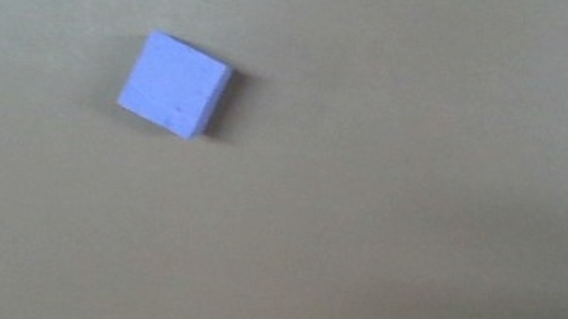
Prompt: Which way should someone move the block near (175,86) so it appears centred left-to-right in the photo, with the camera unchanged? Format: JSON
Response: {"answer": "right"}

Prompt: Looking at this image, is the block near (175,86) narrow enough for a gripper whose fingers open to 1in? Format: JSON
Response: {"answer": false}

